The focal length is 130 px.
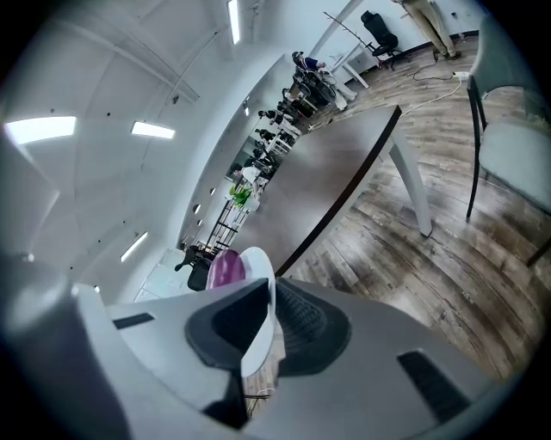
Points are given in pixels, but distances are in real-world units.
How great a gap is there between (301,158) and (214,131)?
4.05m

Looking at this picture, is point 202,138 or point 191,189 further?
point 191,189

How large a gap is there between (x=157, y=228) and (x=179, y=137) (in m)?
3.52

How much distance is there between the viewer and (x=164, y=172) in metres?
3.28

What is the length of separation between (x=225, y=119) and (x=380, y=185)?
4.27 metres

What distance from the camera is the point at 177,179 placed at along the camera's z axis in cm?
358.7

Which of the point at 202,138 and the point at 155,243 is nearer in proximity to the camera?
the point at 202,138

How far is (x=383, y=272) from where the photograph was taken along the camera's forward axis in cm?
64.5

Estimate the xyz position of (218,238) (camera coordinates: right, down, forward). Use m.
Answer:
(-2.362, 0.869, 5.203)

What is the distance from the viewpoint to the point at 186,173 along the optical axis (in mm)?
3621

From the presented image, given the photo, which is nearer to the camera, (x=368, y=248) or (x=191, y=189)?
(x=368, y=248)

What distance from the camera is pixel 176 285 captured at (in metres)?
3.53

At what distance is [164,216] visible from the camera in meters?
3.98

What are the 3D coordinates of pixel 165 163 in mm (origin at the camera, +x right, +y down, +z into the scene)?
(-3355, -1676, 3171)

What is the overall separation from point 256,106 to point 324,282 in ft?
21.61

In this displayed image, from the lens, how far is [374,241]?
2.601ft

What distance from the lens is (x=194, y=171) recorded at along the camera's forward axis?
12.112 feet
